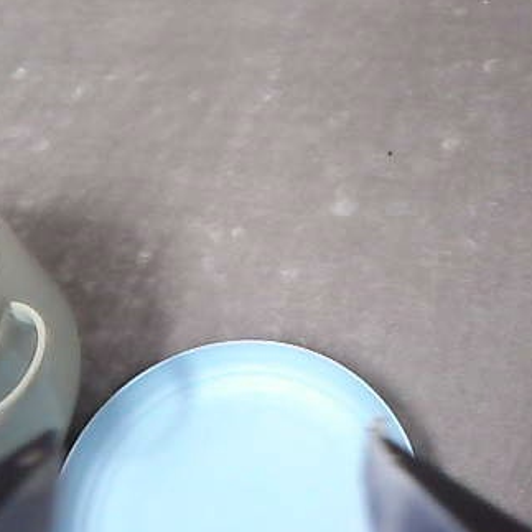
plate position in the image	(226, 471)
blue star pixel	no blue star visible
